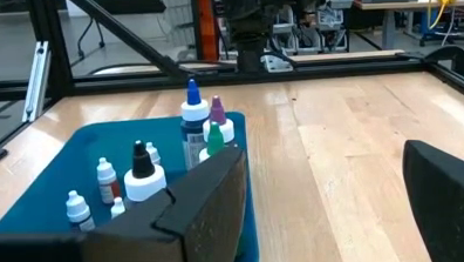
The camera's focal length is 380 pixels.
Of the bottle at pixel (x=79, y=210) and the black cap at pixel (x=143, y=169), the fingers are closer to the black cap.
The left/right displacement of the purple cap at pixel (x=216, y=107) relative to the tool tip is 3.0 inches to the left.
The forward distance from the fingertips along the gripper's pointing direction to the purple cap at pixel (x=216, y=107) is 8.5 inches.
The left/right displacement of the green cap at pixel (x=216, y=136) relative to the tool tip is 2.6 inches to the left.
In this image, the depth of the green cap at pixel (x=216, y=136) is roughly 11.5 inches.
